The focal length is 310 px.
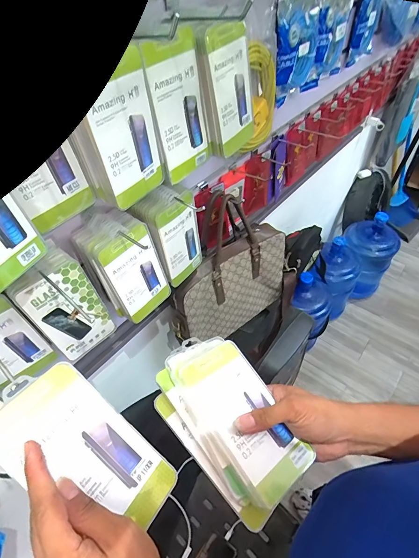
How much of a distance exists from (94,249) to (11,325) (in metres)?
0.148

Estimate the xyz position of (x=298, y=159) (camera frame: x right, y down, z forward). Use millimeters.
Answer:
(270, -362, 929)

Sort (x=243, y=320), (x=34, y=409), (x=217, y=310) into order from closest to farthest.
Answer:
(x=34, y=409), (x=217, y=310), (x=243, y=320)

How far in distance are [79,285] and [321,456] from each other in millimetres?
378

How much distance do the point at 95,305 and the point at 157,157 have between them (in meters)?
0.238

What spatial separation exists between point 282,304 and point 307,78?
589 mm

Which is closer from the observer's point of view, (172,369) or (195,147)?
(172,369)

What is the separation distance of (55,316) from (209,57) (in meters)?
0.404

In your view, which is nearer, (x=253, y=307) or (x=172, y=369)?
(x=172, y=369)

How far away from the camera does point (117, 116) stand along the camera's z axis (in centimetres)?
34.6

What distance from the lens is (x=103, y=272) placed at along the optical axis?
17.66 inches

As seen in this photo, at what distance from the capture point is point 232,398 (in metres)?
0.361

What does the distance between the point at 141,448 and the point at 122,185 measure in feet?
0.984

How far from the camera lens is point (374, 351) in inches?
57.31

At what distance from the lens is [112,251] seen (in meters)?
0.437

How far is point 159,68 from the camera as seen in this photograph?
0.365 m

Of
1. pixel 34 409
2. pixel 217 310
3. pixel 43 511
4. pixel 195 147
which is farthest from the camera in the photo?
pixel 217 310

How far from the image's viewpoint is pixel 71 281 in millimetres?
426

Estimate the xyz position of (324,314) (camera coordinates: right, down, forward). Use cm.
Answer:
(48.4, 15.0, 128.8)

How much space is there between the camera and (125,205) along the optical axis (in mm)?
403

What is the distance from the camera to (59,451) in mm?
272

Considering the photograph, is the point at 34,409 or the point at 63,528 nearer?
the point at 63,528

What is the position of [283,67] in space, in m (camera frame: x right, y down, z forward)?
(0.162, -0.466, 0.675)
